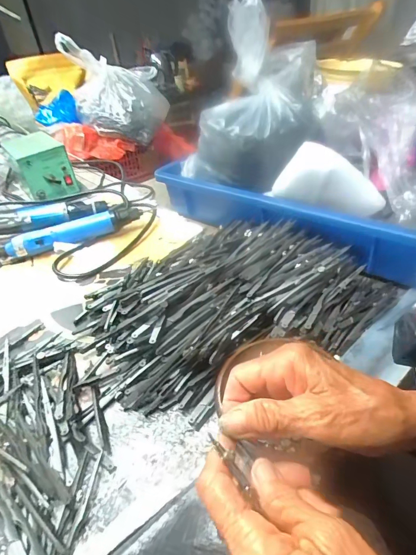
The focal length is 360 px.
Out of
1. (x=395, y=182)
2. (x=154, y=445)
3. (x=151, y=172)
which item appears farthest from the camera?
(x=151, y=172)

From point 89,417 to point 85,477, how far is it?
51mm

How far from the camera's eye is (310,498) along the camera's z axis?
0.198m

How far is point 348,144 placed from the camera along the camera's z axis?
0.524 meters

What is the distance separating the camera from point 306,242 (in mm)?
416

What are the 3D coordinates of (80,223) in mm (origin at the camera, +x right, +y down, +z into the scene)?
(-198, -83, 558)

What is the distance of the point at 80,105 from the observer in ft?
2.942

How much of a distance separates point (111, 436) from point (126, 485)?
4.4 cm

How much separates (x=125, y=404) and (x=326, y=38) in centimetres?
115.9

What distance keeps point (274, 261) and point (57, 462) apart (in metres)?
0.279

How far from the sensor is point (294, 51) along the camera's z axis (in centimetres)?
76.1

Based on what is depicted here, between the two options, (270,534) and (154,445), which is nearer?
(270,534)

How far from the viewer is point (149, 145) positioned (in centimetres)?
98.8

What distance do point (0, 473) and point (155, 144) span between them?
0.891 m

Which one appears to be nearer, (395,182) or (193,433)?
(193,433)

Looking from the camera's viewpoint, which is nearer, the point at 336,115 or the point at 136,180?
the point at 336,115

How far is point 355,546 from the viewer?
15.3 cm

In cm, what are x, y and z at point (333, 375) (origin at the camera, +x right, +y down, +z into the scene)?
(7.4, 5.8, 21.4)

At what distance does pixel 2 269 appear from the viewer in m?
0.537

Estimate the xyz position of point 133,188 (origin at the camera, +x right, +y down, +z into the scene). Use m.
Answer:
(-0.150, -0.178, 0.722)

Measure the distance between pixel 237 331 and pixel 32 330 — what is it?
246mm

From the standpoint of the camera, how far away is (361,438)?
197 mm

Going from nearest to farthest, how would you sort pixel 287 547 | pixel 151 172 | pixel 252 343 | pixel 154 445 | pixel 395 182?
pixel 287 547 → pixel 154 445 → pixel 252 343 → pixel 395 182 → pixel 151 172
